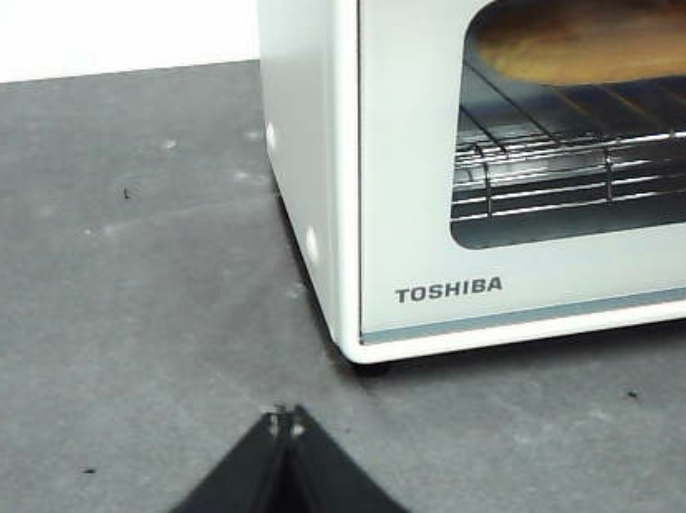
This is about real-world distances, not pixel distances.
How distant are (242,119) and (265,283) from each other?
0.241m

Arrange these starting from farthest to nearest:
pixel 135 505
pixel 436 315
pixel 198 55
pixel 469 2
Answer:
1. pixel 198 55
2. pixel 436 315
3. pixel 135 505
4. pixel 469 2

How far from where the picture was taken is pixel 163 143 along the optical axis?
0.556m

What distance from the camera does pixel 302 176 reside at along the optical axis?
0.323 m

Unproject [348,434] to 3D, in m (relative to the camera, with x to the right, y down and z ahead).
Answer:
(0.002, 0.070, 0.293)

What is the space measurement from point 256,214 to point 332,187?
0.645 ft

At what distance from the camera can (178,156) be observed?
1.749ft

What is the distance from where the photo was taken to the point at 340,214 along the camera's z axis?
0.863 ft

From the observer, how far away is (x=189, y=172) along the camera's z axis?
1.671ft

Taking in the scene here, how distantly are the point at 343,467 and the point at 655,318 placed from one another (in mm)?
240

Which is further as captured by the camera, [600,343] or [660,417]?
[600,343]

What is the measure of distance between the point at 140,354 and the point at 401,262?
136 mm

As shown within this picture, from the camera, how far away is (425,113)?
246 millimetres

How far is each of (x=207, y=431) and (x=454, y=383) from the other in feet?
0.342

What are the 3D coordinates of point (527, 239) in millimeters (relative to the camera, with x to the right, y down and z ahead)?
(67, -6, 282)

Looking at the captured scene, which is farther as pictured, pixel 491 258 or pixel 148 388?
pixel 148 388

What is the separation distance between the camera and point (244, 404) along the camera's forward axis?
1.010ft

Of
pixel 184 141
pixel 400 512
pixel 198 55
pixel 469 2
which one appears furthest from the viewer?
pixel 198 55

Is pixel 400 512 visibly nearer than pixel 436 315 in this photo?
Yes

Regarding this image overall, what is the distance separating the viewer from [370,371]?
12.64 inches

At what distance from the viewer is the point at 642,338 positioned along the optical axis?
0.342m

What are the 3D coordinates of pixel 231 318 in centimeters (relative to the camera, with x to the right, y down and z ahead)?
(-5.4, 3.0, 36.0)

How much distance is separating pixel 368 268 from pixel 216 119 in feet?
1.165
